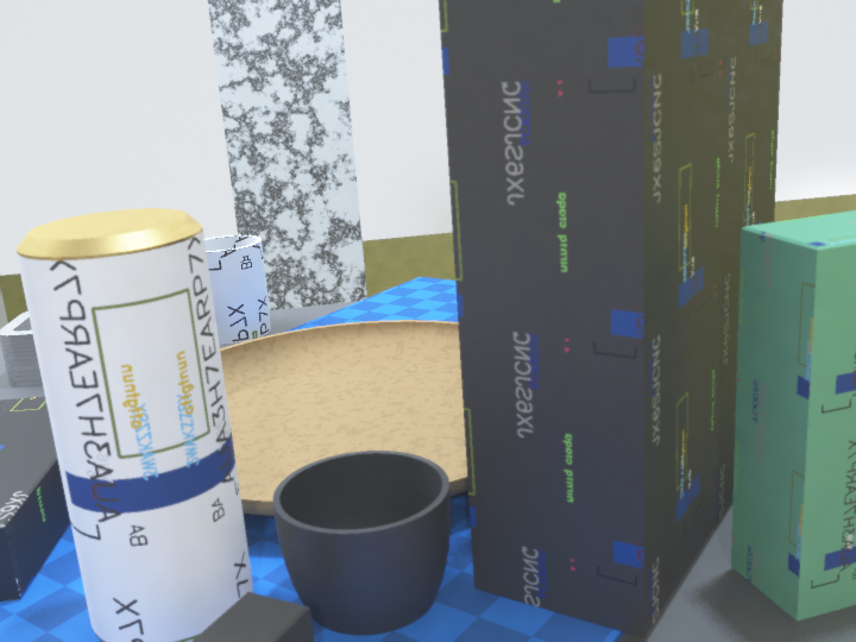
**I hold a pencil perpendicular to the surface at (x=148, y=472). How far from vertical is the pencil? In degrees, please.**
Approximately 90°.

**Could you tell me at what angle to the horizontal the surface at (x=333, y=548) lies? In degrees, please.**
Approximately 89°.

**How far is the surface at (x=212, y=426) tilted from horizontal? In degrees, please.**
Approximately 90°.

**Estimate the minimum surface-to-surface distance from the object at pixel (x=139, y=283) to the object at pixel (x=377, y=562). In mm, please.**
Approximately 11 millimeters.

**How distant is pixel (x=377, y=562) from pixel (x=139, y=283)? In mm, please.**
Approximately 108 millimeters.

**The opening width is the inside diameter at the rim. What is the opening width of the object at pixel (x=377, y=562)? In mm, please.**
Approximately 53 millimeters.

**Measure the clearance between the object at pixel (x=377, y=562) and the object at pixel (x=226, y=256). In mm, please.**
Approximately 288 millimeters.

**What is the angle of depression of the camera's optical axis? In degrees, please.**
Approximately 17°.

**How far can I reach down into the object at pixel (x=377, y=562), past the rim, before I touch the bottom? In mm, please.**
Approximately 37 millimeters.

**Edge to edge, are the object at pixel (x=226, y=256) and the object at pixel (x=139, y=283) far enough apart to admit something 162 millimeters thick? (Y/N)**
Y.

